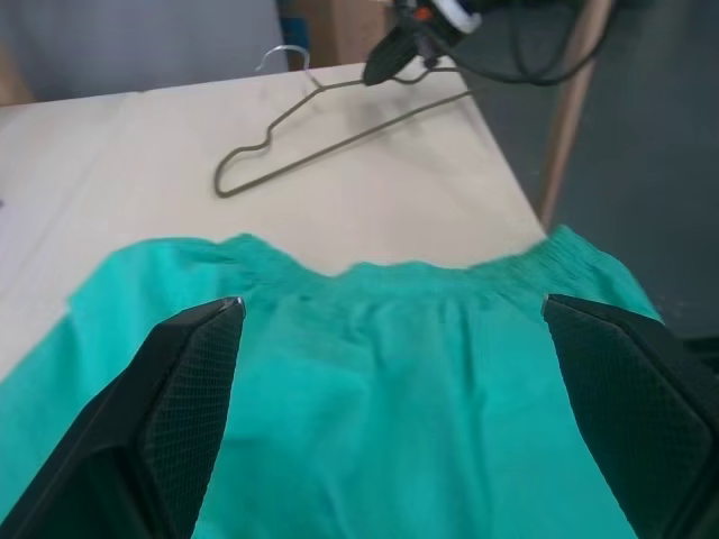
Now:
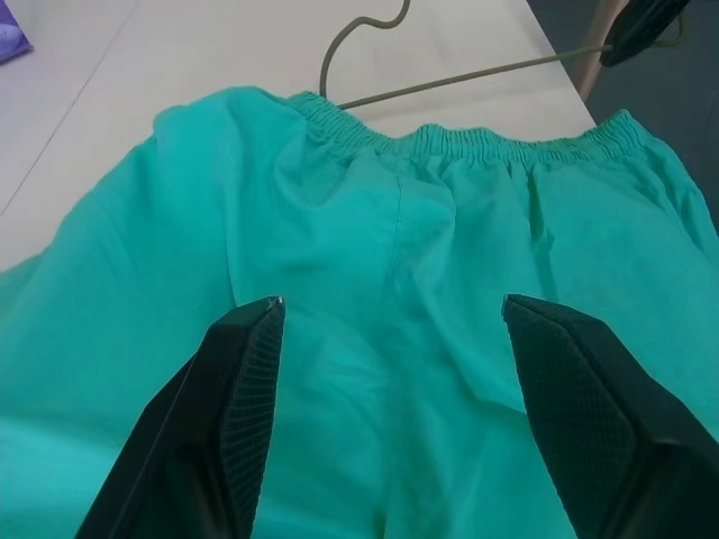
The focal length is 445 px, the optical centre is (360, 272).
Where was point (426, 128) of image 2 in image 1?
[358, 269]
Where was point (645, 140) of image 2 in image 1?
[590, 257]
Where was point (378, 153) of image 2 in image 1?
[305, 298]
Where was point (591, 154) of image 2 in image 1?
[533, 278]
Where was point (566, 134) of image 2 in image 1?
[513, 249]
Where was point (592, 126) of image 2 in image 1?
[540, 237]
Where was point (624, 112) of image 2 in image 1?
[565, 229]
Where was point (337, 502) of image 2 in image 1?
out of view
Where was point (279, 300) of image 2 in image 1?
on the gripper
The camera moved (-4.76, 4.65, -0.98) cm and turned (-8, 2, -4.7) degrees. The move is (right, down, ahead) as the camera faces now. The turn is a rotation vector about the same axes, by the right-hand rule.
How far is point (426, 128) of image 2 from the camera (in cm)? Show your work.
Same point in image 1: (358, 269)
Lens distortion: small
Without the rotation = (358, 269) rotated by (8, -2, 4.7) degrees = (345, 206)
Parallax in x = 345 - 426 = -81 px
Pixels from centre = 345 - 360 = -15 px
Depth = (focal length · move right - pixels from centre · move ahead) / parallax = (445 · (-4.76) - (-15) · (-0.98)) / (-81) = (-2118.2 - 14.7) / (-81) = -2132.9 / (-81) = 26.3 cm
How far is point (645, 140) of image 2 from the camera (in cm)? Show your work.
Same point in image 1: (590, 257)
Lens distortion: small
Without the rotation = (590, 257) rotated by (8, -2, 4.7) degrees = (576, 213)
Parallax in y = 213 - 140 = 73 px
Pixels from centre = 213 - 272 = -59 px
Depth = (focal length · move down - pixels from centre · move ahead) / parallax = (445 · 4.65 - (-59) · (-0.98)) / 73 = (2069.25 - 57.82) / 73 = 2011.43 / 73 = 27.6 cm
